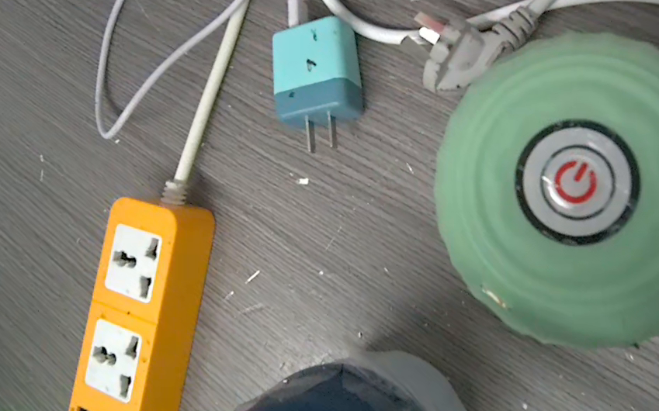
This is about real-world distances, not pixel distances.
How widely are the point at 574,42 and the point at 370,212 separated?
0.153 m

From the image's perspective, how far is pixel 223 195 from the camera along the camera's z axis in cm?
31.1

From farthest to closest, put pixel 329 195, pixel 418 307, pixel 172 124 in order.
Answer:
pixel 172 124 > pixel 329 195 > pixel 418 307

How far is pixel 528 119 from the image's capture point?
0.127 meters

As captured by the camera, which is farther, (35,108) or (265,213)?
(35,108)

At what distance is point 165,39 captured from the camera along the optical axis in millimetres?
337

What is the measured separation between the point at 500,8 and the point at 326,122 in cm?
10.2

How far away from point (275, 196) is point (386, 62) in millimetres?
91

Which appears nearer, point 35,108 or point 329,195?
point 329,195

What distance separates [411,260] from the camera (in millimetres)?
256

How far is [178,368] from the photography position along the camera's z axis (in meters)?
0.310

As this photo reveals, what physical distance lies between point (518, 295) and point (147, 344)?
0.714ft

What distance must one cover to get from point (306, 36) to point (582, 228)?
0.580 ft

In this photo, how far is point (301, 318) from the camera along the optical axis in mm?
284

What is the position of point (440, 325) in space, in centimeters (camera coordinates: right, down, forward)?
(5.4, 5.2, 24.8)

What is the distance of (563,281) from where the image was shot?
0.122 m

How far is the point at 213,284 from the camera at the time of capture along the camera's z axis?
1.021ft

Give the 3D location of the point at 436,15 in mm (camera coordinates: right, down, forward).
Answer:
(55, -91, 253)

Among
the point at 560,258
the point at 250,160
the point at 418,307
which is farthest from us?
the point at 250,160

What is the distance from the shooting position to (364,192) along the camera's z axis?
269 millimetres

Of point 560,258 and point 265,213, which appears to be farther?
point 265,213

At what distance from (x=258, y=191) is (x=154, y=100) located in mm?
96

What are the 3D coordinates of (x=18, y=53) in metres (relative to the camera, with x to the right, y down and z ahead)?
(-0.222, -0.105, 0.402)
